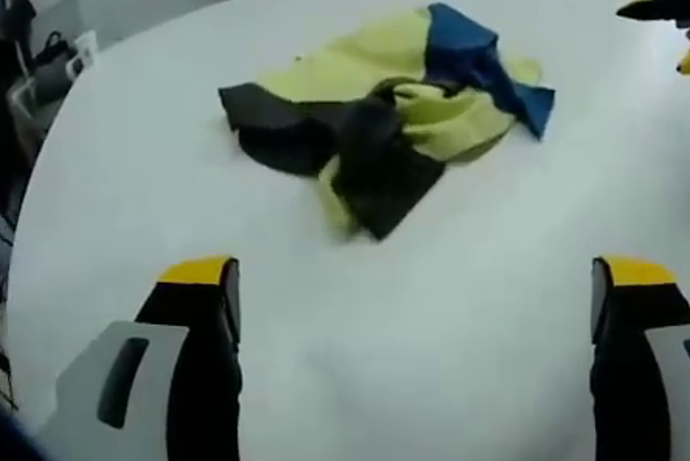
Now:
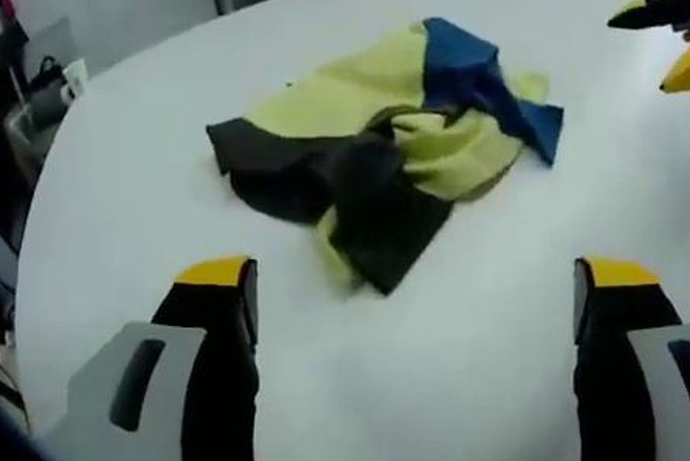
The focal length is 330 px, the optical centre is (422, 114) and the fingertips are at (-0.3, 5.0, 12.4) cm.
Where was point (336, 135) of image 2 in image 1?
[340, 100]
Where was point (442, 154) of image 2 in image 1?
[439, 119]
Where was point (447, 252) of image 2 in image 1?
[440, 206]
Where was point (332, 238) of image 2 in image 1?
[334, 182]
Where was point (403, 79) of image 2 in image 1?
[407, 56]
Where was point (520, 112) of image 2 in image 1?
[514, 92]
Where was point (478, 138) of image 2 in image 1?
[473, 108]
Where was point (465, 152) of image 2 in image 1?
[461, 119]
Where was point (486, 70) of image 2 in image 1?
[484, 53]
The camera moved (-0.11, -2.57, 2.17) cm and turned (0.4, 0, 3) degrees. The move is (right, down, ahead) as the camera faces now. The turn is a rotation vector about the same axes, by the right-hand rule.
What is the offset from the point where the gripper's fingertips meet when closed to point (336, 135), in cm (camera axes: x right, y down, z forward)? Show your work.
Match in image 1: (340, 100)
Lens distortion: small
With the camera's turn undone = (340, 100) rotated by (-0.4, 0, -3) degrees = (339, 107)
Parallax in y = 107 - 135 = -28 px
Pixels from centre = 107 - 114 = -7 px
Depth = (focal length * move down - pixels from centre * move ahead) / parallax = (330 * (-2.57) - (-7) * 2.17) / (-28) = (-848.1 - (-15.19)) / (-28) = -832.91 / (-28) = 29.7 cm
Right of the camera: about -8.0 cm
Down from the camera: about 2.0 cm
Offset = (right, down, depth) - fingertips = (-8.0, 2.0, 29.7) - (-0.3, 5.0, 12.4) = (-7.7, -3.0, 17.3) cm
Is that point where the fingertips would close? no
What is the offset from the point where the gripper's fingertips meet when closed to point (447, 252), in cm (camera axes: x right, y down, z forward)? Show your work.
Match in image 1: (440, 206)
Lens distortion: too large to triangulate
Estimated depth: about 20.8 cm
Right of the camera: about 1.7 cm
Down from the camera: about 9.3 cm
Offset = (right, down, depth) - fingertips = (1.7, 9.3, 20.8) - (-0.3, 5.0, 12.4) = (2.0, 4.3, 8.4) cm
Is that point where the fingertips would close? no
